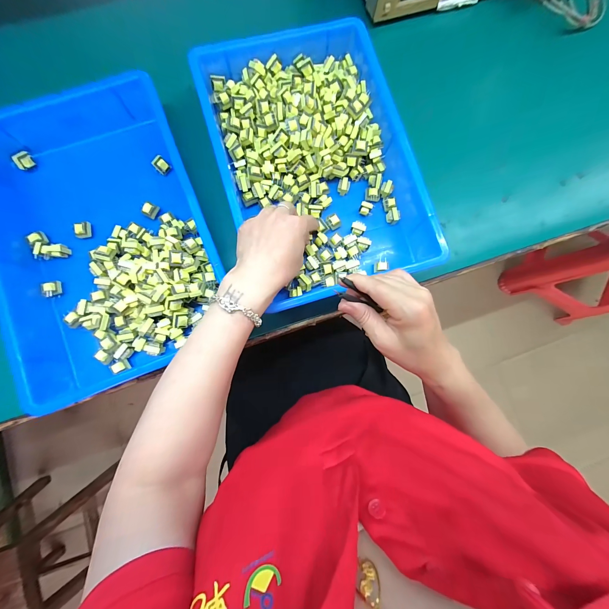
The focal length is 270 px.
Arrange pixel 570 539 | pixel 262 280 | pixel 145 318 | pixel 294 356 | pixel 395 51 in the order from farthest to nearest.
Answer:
1. pixel 395 51
2. pixel 294 356
3. pixel 145 318
4. pixel 262 280
5. pixel 570 539

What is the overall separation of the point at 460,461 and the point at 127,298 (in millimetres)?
378

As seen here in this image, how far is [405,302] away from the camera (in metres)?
0.235

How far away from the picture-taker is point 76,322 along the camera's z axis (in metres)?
0.338

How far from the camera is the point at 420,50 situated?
67.7 centimetres

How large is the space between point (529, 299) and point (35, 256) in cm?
149.2

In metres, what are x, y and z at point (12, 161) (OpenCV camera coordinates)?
(-0.386, -0.189, 0.354)

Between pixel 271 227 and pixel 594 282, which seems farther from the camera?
pixel 594 282

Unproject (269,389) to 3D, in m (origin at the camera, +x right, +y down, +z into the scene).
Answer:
(-0.069, 0.167, 0.522)

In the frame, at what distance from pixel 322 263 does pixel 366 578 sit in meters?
0.302

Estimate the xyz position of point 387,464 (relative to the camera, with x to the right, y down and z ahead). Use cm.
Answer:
(6.2, 11.8, 19.8)

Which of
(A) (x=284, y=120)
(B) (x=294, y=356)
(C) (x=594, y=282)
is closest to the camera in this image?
(A) (x=284, y=120)

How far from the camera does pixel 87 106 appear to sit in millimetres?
356

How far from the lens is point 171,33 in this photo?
635 millimetres

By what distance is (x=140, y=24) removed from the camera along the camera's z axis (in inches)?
23.31

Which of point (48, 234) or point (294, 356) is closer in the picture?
point (48, 234)

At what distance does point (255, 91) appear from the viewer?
1.228 feet

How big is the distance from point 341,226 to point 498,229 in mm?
243

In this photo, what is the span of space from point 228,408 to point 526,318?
1.292m

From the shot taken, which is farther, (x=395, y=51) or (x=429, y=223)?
(x=395, y=51)

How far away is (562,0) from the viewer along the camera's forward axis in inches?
17.07

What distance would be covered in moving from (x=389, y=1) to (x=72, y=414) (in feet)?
4.585

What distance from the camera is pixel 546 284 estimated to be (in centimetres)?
103.6
